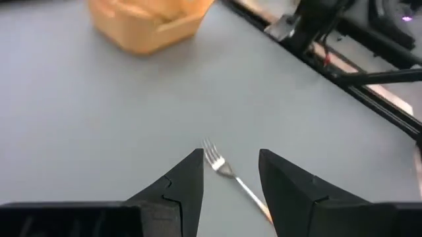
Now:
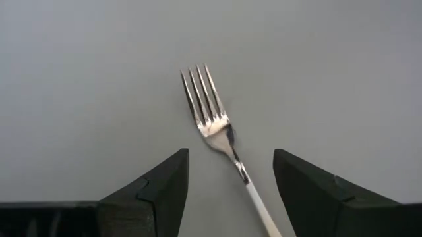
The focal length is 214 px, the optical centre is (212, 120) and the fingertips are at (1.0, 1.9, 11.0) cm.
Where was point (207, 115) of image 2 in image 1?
[215, 160]
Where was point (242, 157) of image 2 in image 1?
[238, 175]
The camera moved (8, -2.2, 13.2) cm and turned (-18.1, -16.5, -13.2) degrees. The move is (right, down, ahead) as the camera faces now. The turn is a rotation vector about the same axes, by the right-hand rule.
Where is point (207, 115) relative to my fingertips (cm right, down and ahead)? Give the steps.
Same point in image 1: (215, 160)
Lens distortion: small
Without the rotation = (215, 160) rotated by (18.1, 16.5, 13.2) degrees = (277, 99)
Disparity in x = 277 - 207 = 70 px
Pixels from centre = 277 - 212 = 65 px
Depth = (focal length * move right - pixels from centre * move ahead) / disparity = (214 * 8 - 65 * 13.2) / 70 = (1712 - 858) / 70 = 854 / 70 = 12.2 cm
Right of the camera = (x - centre x) * depth / focal length = (207 - 212) * 12.2 / 214 = -0.3 cm
Down from the camera = (y - centre y) * depth / focal length = (115 - 120) * 12.2 / 214 = -0.3 cm
Offset = (right, down, depth) - fingertips = (-0.3, -0.3, 12.2) - (1.0, 1.9, 11.0) = (-1.3, -2.2, 1.2) cm
Between the fingers? no
